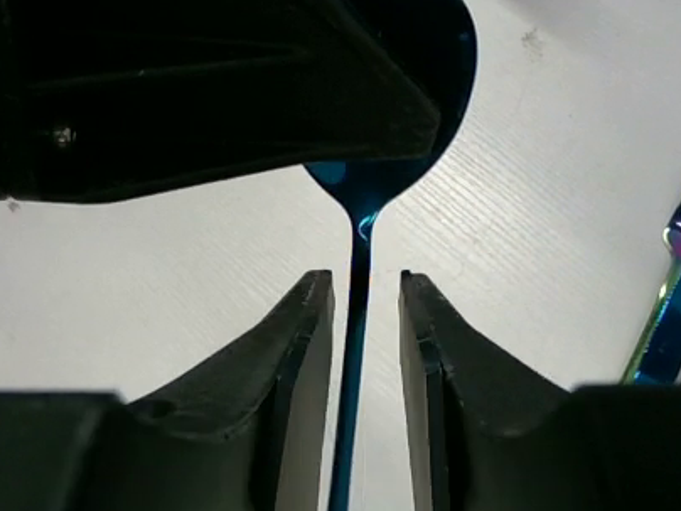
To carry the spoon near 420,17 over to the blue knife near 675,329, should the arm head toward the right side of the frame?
Yes.

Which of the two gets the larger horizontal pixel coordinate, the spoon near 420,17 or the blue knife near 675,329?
The blue knife.

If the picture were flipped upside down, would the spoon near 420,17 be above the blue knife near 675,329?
No.

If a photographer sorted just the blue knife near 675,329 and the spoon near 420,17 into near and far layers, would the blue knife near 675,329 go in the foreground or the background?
The background.

